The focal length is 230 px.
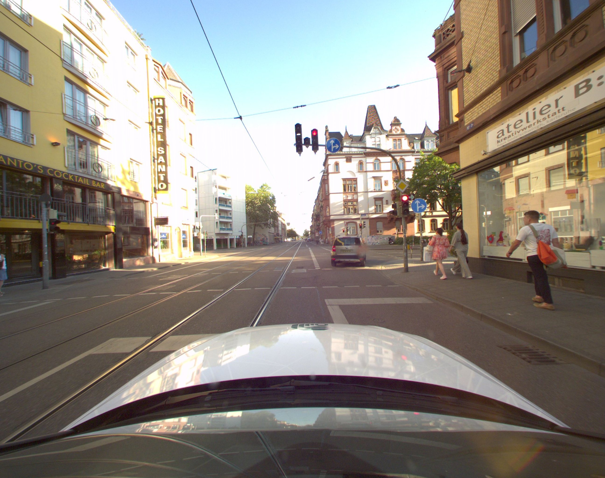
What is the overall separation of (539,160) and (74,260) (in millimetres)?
21102

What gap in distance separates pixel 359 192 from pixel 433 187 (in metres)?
15.1

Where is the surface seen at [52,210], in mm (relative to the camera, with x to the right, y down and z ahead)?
(-10481, -1102, 9340)

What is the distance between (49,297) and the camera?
752cm

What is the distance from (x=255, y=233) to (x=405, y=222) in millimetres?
50562

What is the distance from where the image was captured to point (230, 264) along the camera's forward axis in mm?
15569

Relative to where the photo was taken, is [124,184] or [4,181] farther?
[124,184]

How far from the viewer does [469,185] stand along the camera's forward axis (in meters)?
7.56

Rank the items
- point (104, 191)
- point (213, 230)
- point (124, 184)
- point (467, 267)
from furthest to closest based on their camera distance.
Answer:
point (213, 230) > point (124, 184) > point (104, 191) > point (467, 267)

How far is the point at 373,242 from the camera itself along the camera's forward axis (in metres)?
37.8

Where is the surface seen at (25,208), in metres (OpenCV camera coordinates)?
(-12.19, -1.26, 9.82)

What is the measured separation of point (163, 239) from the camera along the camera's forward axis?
21289 millimetres

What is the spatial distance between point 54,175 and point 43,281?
212 inches

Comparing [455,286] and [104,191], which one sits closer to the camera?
[455,286]

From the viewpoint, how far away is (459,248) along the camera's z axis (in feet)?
23.3

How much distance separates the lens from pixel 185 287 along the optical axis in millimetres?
7817

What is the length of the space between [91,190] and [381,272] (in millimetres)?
17015

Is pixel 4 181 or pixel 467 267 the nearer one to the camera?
pixel 467 267

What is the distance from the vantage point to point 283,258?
18316 millimetres

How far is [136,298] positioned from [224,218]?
4940 centimetres

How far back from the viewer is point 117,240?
14621mm

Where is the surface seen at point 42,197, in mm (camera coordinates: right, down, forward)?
(-10730, -1597, 9187)

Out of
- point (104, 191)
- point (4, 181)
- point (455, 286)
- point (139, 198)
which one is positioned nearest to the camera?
point (455, 286)
